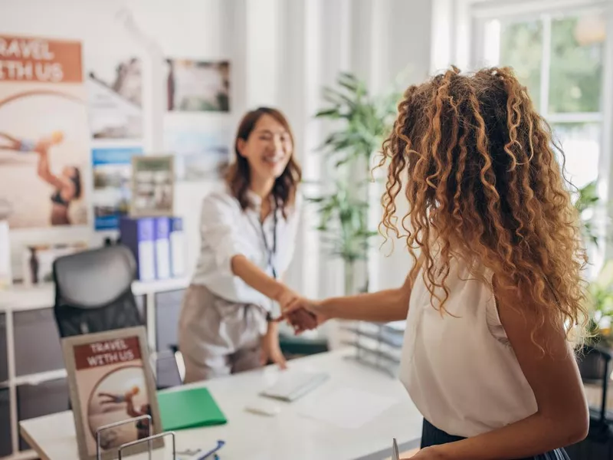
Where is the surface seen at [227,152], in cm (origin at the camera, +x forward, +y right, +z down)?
(420, -48, -47)

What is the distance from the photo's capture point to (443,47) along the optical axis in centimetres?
360

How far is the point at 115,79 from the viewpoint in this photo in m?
3.78

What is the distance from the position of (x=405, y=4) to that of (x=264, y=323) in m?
2.04

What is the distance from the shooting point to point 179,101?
13.1ft

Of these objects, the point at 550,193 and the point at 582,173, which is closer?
the point at 550,193

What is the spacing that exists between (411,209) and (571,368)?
404 mm

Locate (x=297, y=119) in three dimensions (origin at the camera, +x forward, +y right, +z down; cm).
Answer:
(412, -5, -66)

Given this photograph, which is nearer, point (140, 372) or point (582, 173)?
point (140, 372)

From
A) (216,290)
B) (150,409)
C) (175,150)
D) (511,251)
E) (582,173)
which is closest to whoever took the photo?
(511,251)

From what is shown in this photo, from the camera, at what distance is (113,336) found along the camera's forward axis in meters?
1.72

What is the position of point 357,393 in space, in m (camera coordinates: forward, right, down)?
(2.11, 0.16, 0.50)

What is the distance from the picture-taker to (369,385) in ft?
7.20

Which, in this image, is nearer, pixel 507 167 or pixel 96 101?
pixel 507 167

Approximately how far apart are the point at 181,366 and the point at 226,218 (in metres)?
1.65

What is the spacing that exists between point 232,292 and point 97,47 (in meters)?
1.89

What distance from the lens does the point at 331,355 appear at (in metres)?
2.49

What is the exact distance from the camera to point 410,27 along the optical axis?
12.2ft

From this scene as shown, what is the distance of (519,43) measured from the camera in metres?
3.54

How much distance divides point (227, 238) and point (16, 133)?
5.44 feet

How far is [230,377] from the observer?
7.41ft

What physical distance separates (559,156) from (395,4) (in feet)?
8.25

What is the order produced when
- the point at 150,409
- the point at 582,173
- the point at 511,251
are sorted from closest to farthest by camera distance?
1. the point at 511,251
2. the point at 150,409
3. the point at 582,173
